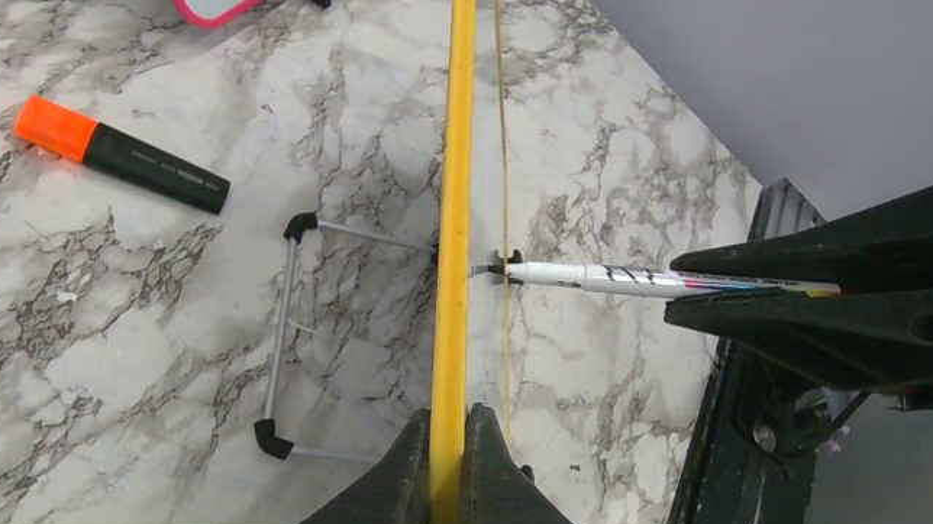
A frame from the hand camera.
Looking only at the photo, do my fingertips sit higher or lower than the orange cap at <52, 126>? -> Lower
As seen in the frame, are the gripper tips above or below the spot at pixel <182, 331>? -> Below
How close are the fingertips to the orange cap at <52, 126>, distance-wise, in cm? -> 30.5
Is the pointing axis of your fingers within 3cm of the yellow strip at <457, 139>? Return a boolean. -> False
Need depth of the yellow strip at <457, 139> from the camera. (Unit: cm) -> 14.4
